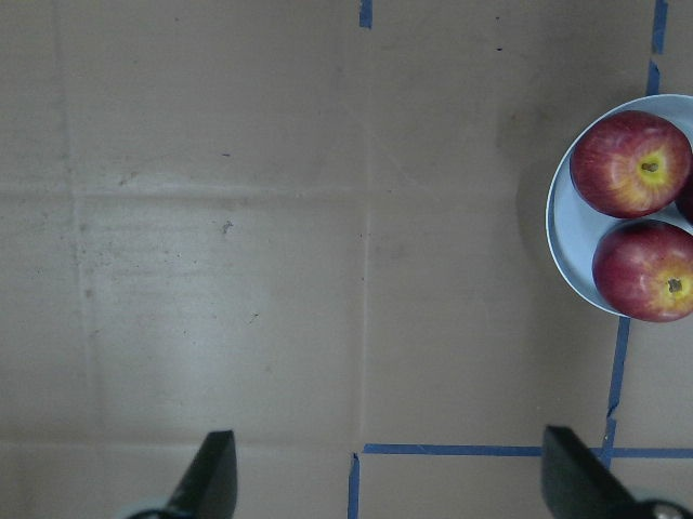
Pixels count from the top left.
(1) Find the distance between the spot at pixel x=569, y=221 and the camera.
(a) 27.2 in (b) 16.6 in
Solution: b
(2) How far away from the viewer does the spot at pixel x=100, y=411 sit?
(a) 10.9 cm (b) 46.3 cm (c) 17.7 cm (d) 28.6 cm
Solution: b
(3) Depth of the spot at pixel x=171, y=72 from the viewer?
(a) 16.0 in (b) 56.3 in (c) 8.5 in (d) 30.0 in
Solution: a
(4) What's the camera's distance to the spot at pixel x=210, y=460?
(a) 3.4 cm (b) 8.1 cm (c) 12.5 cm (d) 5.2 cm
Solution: c
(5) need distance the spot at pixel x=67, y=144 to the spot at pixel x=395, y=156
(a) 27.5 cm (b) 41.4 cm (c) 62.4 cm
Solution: a
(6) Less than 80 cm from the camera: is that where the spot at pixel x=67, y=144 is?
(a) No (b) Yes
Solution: b
